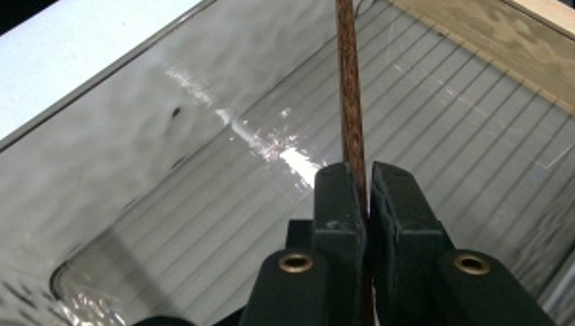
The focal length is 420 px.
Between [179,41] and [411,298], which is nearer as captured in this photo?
[411,298]

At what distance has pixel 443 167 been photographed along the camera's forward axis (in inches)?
7.89

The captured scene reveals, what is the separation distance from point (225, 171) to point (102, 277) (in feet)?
0.242

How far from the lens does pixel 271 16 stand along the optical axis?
19.8 centimetres

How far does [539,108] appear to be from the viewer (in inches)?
8.25

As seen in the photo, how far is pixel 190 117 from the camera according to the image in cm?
20.2

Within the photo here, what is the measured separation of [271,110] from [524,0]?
5.62 inches

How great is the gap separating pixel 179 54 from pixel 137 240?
0.090 metres

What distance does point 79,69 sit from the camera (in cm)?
25.9

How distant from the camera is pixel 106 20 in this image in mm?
274

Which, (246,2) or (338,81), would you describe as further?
(338,81)

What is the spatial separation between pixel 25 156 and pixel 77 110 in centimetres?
2.3

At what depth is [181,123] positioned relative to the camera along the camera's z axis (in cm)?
20.0

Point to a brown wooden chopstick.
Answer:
(351,79)

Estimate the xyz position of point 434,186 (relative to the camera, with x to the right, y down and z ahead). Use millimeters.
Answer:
(71, 12, 197)

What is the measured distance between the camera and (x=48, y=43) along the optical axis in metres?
0.270

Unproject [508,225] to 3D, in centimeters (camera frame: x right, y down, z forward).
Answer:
(10.2, 2.9, 18.4)

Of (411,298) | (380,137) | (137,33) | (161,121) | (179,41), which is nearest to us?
(411,298)
